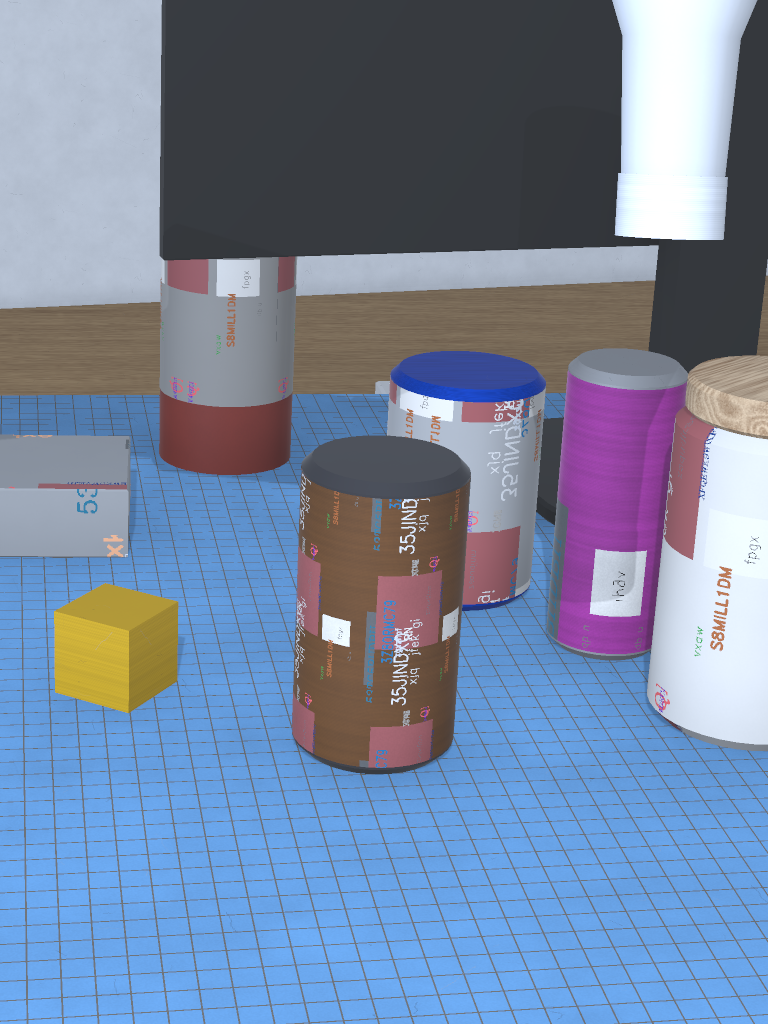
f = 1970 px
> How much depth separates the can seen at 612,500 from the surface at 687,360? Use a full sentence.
The surface at 687,360 is more remote from the camera than the can seen at 612,500 by 23 centimetres.
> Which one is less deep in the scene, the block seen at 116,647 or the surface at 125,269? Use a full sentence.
The nearer to the camera, of the block seen at 116,647 and the surface at 125,269, is the block seen at 116,647.
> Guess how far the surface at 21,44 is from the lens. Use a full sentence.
From where the picture was taken, the surface at 21,44 is about 400 centimetres away.
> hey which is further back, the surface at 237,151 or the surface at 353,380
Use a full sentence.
Looking at the surface at 237,151 and the surface at 353,380, the one further back is the surface at 353,380.
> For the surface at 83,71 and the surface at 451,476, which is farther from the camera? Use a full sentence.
In terms of distance to the camera, between the surface at 83,71 and the surface at 451,476 the larger belongs to the surface at 83,71.
